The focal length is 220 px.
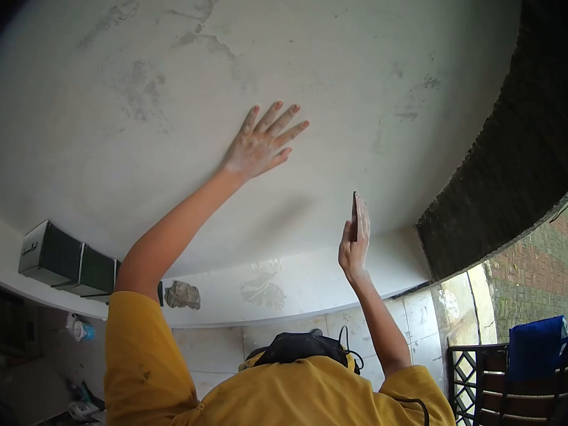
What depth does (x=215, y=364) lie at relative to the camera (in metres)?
1.23

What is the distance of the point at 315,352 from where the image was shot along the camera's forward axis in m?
0.40

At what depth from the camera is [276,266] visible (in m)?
1.02

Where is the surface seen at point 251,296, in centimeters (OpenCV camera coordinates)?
(-15.2, 38.6, 95.6)

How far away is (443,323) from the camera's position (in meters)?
1.19

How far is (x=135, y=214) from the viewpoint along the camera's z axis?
0.48 metres

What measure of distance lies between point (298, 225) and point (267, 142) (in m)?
0.46

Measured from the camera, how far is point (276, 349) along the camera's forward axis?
0.42 m

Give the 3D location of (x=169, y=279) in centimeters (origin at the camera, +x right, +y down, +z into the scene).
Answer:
(-61.1, 34.9, 101.8)

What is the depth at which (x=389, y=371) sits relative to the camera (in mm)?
330

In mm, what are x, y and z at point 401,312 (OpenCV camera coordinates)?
(852, 701, 1291)

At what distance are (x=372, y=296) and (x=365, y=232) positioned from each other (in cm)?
13.6

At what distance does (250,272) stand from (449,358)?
168.7 cm

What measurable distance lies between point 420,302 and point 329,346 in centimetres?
132.9

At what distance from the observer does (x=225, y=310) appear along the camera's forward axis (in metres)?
0.93

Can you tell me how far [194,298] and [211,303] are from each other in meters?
0.09

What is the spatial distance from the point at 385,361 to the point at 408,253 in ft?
2.79

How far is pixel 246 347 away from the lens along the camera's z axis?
1.30m
